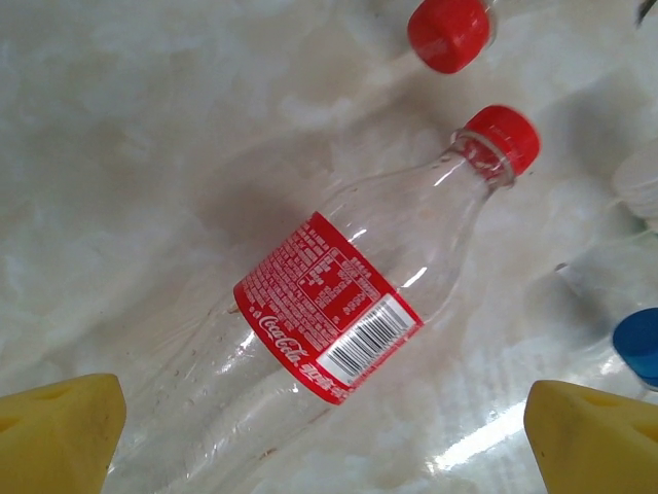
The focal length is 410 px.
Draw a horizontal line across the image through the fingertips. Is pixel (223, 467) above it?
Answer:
No
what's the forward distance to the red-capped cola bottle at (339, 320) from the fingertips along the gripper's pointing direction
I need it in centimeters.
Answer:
4.2
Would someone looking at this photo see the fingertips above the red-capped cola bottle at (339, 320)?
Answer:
No
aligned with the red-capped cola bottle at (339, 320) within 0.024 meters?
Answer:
Yes
